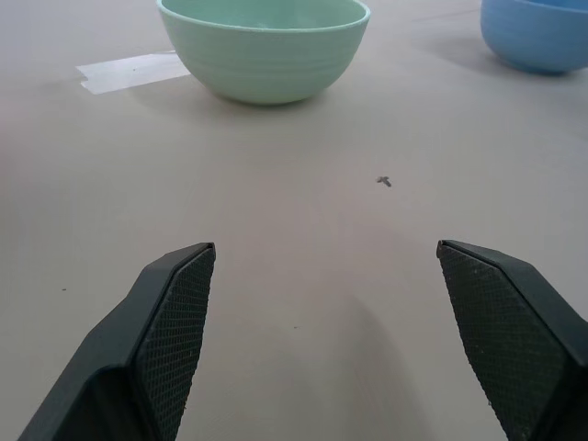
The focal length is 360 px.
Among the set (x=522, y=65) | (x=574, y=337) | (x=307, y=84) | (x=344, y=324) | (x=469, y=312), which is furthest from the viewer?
(x=522, y=65)

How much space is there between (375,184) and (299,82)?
8.5 centimetres

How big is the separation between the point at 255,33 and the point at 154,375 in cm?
18.9

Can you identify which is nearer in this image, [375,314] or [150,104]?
[375,314]

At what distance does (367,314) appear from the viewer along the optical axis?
136mm

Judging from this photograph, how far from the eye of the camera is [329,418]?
0.106 metres

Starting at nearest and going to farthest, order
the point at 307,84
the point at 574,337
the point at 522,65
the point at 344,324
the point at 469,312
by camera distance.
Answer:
the point at 574,337, the point at 469,312, the point at 344,324, the point at 307,84, the point at 522,65

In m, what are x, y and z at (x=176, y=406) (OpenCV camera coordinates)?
(-0.023, 0.037, 0.071)

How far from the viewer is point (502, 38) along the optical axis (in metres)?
0.312

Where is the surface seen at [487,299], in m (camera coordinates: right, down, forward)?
(0.042, 0.017, 0.079)

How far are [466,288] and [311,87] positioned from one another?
186 mm

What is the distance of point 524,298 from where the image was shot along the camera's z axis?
2.62 inches

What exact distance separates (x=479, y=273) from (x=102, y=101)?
275 mm

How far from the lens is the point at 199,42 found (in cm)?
21.0

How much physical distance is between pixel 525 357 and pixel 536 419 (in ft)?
0.034

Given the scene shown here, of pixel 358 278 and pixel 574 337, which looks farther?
pixel 358 278

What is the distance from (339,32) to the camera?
0.696ft

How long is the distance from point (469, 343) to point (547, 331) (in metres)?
0.029

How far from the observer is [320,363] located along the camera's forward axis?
120mm

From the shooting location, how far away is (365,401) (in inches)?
4.39

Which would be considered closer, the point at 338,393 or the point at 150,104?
the point at 338,393

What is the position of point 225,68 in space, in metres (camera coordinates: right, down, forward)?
(-0.041, -0.093, 0.218)

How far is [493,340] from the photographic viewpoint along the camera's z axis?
76mm
